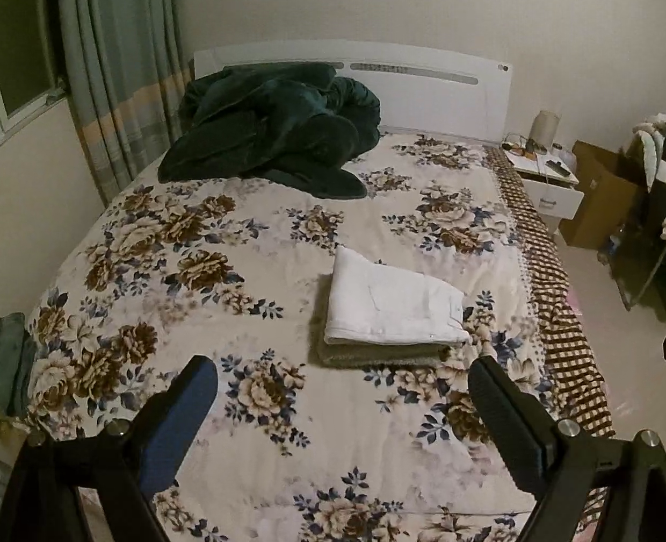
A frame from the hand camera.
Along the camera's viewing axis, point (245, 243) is 94.5 cm out.
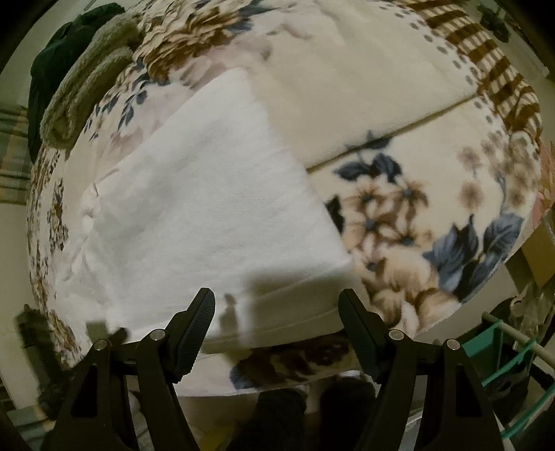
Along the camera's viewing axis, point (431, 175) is 14.8 cm out.
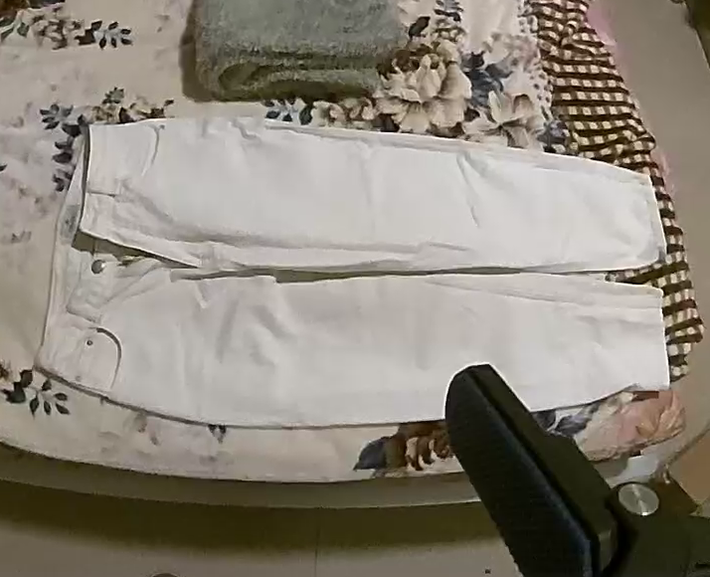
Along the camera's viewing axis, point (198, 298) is 70.6 cm out.
